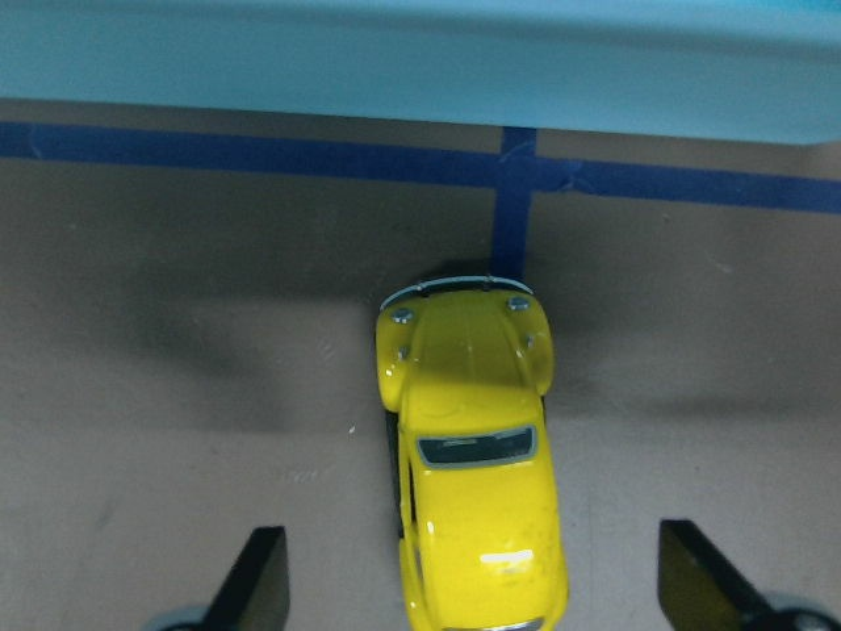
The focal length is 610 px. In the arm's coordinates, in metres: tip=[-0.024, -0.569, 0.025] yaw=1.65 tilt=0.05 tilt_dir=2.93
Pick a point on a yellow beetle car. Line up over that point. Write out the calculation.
Yellow beetle car: at (465, 355)
Spot straight below the gripper: (469, 539)
Offset right in the image ≈ 0.000 m
Offset up in the image ≈ 0.048 m
Image right, in the arm's axes = (cos(yaw), sin(yaw)) = (cos(1.65), sin(1.65)) = (-0.079, 0.997)
Image up, in the arm's axes = (-sin(yaw), cos(yaw)) = (-0.997, -0.079)
Move = offset right × image right + offset up × image up = 0.000 × (-0.079, 0.997) + 0.048 × (-0.997, -0.079) = (-0.048, -0.004) m
Goal = tip + move = (-0.024, -0.569) + (-0.048, -0.004) = (-0.072, -0.573) m
Length of the move = √((-0.048)² + (-0.004)²) = 0.048 m
Lined up to begin with (within 0.02 m)? 0.048 ≥ 0.02, so no
